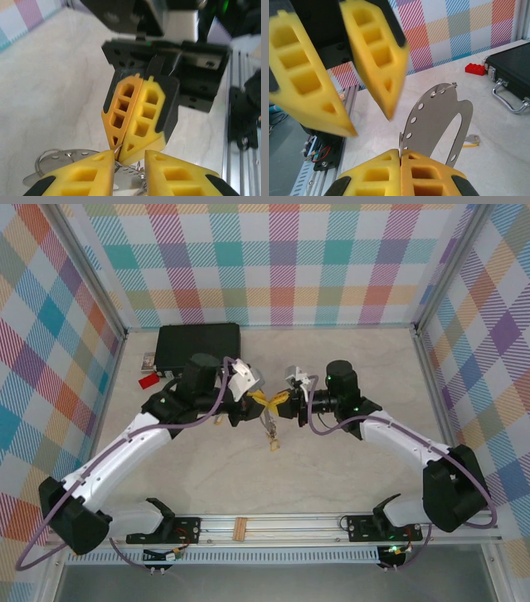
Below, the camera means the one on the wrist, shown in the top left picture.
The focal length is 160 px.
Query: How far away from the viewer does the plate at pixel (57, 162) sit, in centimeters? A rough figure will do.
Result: 10
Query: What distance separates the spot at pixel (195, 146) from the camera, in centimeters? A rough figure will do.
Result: 39
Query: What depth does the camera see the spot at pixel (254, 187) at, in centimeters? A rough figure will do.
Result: 35
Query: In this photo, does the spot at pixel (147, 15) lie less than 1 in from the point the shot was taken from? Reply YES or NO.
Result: NO
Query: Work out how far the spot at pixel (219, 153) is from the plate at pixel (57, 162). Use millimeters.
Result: 399
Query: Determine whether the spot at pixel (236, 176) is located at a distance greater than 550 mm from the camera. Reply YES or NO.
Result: NO
